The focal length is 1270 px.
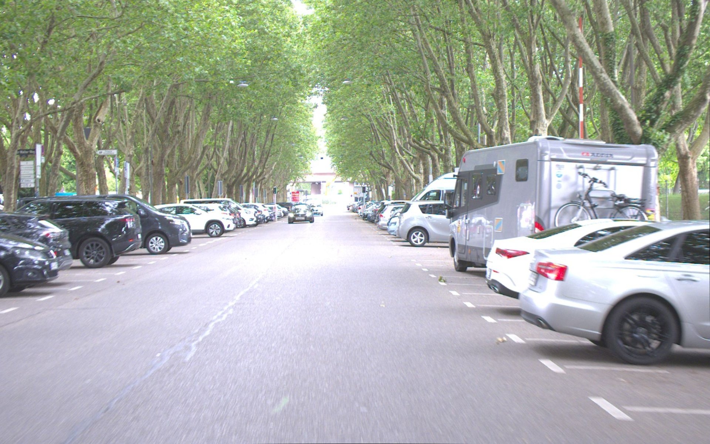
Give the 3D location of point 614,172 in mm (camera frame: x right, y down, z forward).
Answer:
(4779, -805, 23105)

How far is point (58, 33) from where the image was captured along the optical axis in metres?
47.7

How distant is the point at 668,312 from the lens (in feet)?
40.3

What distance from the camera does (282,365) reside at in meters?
12.1

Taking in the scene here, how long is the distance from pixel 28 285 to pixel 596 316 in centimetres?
1309

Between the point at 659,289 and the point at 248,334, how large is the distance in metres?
5.09

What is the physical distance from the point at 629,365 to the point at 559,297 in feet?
3.30

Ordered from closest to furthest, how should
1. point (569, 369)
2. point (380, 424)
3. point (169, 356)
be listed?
point (380, 424) → point (569, 369) → point (169, 356)

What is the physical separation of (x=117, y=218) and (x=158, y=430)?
24.3 metres

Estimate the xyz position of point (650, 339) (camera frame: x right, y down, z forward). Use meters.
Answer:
(2.89, 1.18, 12.32)

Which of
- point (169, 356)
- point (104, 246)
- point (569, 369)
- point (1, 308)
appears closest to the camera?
point (569, 369)

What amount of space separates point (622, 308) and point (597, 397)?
2.23m

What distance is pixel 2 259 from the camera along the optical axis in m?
22.5

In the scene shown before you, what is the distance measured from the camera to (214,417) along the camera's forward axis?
353 inches

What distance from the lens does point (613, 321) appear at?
1233 centimetres

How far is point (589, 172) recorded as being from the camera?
2300cm

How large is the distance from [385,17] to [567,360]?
4227 cm

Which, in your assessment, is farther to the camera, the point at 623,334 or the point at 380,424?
the point at 623,334

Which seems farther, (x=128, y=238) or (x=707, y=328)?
(x=128, y=238)

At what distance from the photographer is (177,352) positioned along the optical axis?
43.3 feet

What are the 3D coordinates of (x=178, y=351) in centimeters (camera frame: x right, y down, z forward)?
(-179, 137, 1306)

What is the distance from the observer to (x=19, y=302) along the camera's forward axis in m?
21.1

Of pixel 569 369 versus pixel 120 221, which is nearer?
pixel 569 369
